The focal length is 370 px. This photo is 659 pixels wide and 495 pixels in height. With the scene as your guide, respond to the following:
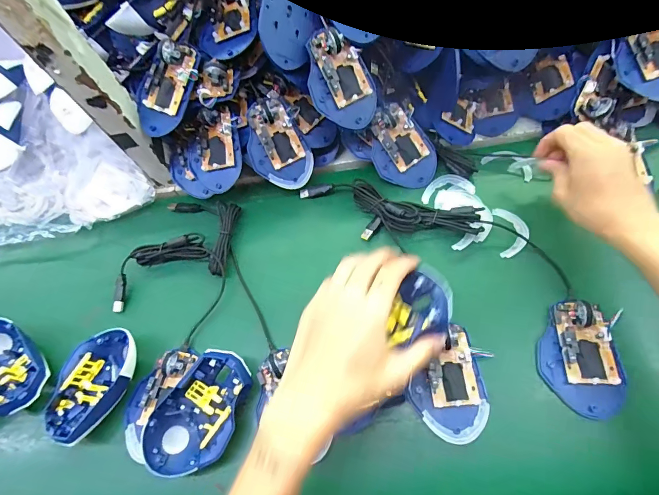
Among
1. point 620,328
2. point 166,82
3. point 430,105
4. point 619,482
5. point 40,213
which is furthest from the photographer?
point 40,213

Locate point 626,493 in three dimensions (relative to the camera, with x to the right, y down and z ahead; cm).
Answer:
(27.6, 22.8, 34.2)

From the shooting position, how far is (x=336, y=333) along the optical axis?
0.922ft

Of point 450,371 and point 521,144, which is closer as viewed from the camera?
point 450,371

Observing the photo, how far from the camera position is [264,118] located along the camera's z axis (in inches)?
18.02

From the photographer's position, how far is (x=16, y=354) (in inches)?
17.73

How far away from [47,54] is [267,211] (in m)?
0.266

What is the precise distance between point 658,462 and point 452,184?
33.9 centimetres

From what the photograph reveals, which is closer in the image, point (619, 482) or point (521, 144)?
point (619, 482)

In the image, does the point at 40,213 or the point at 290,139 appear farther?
the point at 40,213

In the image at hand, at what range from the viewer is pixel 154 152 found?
480 millimetres

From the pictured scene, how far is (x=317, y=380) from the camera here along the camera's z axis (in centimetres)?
27.2

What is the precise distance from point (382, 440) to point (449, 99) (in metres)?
0.393

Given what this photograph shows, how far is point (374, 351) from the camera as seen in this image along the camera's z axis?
27.6 centimetres

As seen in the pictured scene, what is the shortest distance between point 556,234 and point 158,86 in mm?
495

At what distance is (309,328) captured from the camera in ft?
0.966

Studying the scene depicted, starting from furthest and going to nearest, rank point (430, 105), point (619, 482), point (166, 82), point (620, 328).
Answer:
point (430, 105)
point (166, 82)
point (620, 328)
point (619, 482)

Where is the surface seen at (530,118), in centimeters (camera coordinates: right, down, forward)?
(25.9, -16.6, 47.8)

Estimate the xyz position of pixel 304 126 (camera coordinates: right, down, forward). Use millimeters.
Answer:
(-32, -157, 487)

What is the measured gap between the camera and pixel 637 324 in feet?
1.233

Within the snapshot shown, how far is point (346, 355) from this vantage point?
27.2 cm

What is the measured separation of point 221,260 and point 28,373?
0.833 ft

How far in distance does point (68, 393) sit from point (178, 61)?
0.385m
